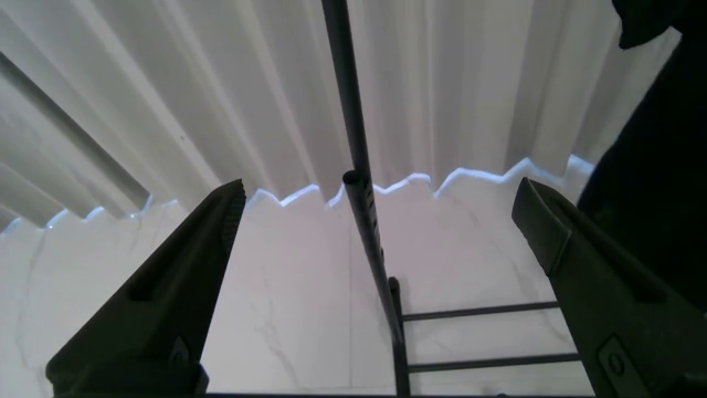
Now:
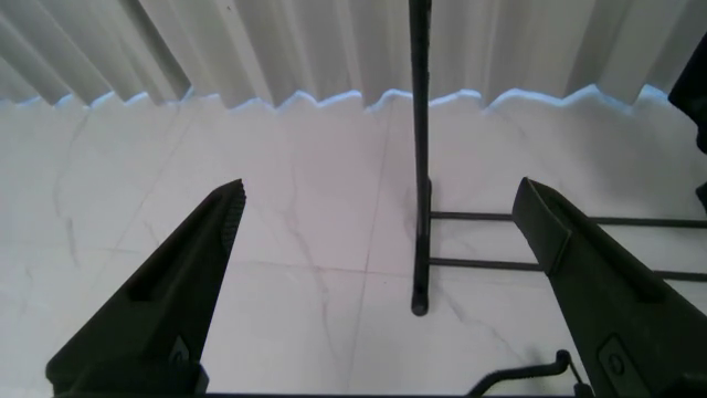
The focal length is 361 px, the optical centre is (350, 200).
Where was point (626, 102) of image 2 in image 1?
[557, 174]
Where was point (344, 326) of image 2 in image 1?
out of view
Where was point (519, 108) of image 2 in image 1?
[468, 189]
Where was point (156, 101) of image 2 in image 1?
[116, 214]
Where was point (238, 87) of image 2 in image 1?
[198, 196]
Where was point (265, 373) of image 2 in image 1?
out of view
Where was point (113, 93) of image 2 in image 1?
[66, 211]
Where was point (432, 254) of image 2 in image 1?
[410, 361]
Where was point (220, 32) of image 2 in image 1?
[174, 154]
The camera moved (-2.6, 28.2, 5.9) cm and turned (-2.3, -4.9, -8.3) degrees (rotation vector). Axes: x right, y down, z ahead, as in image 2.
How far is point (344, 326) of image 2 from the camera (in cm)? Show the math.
Match in image 1: out of view, so can't triangulate
Estimated depth ≈ 85.8 cm
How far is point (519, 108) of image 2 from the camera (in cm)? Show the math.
Match in image 1: (468, 189)
Lens distortion: small
Corrected for the turn = (468, 189) rotated by (2.3, 4.9, 8.3) degrees = (505, 194)
Parallax in y = 194 - 108 = 86 px
Pixels from centre = 194 - 200 = -6 px
Depth = (focal length * move down - pixels from centre * move ahead) / parallax = (361 * 28.2 - (-6) * 5.9) / 86 = (10180.2 - (-35.4)) / 86 = 10215.6 / 86 = 118.8 cm
